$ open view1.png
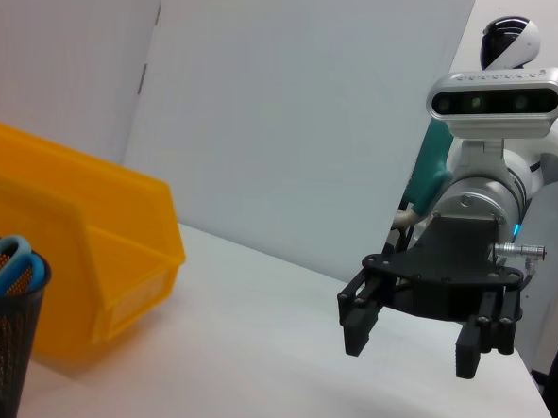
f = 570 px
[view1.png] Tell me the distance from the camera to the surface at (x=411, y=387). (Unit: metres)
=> I'd say 0.539 m.
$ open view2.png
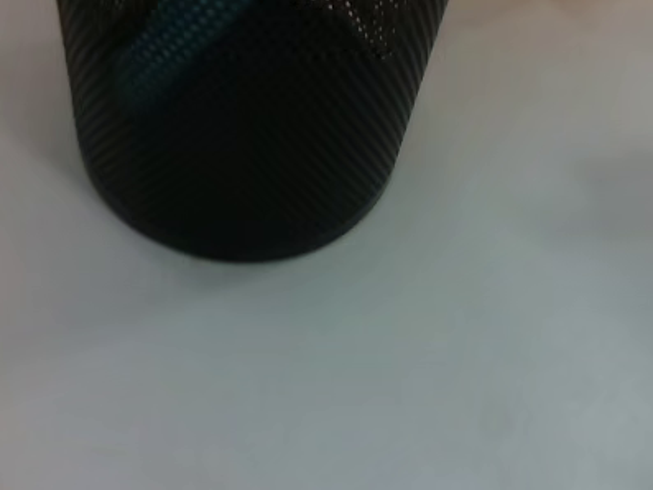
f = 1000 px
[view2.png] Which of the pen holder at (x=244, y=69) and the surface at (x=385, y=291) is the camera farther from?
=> The surface at (x=385, y=291).
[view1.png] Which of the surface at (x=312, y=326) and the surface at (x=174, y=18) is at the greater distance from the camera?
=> The farther one is the surface at (x=174, y=18).
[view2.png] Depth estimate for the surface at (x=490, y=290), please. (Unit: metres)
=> About 0.239 m from the camera.
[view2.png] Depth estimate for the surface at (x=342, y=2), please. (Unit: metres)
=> The depth is 0.171 m.
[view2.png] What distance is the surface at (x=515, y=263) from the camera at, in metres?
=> About 0.244 m.
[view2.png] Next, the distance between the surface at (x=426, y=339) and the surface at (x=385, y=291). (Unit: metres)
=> My estimate is 0.015 m.
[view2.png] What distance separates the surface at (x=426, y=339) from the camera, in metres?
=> The depth is 0.230 m.
